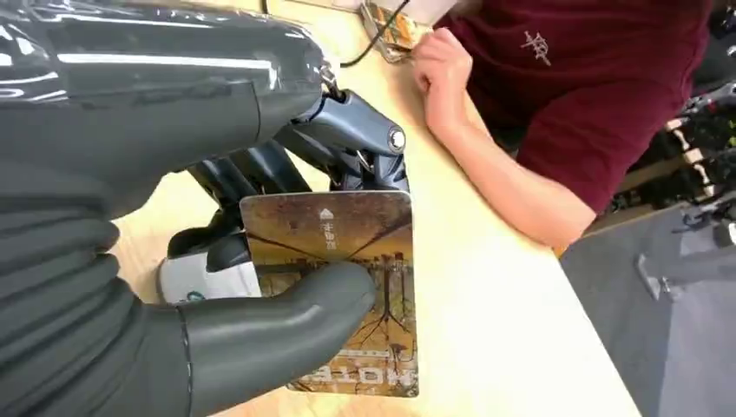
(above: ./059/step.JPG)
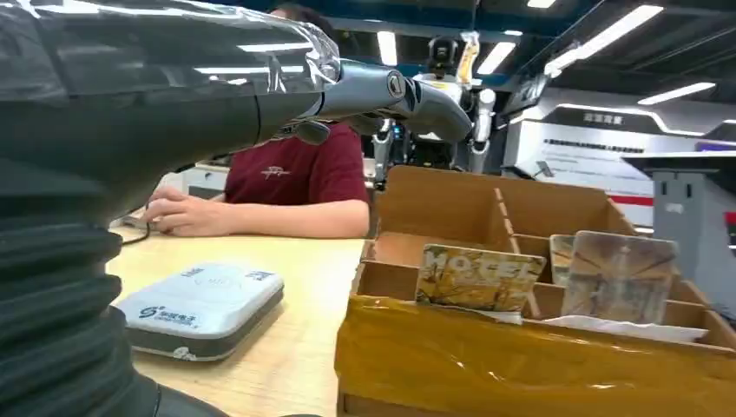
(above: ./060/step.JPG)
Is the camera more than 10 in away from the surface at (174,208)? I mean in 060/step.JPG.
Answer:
yep
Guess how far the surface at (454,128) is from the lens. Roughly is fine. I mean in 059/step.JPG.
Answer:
around 14 in
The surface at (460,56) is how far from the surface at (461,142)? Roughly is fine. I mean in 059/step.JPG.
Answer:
around 3 in
